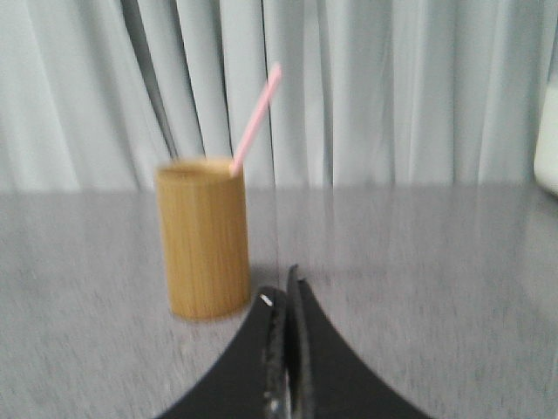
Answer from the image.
[request] Is the pale pink chopstick left or right of the robot hand?
[reply] left
[request] After going 36 cm forward, am I still short of the pale pink chopstick? (Y/N)
[reply] N
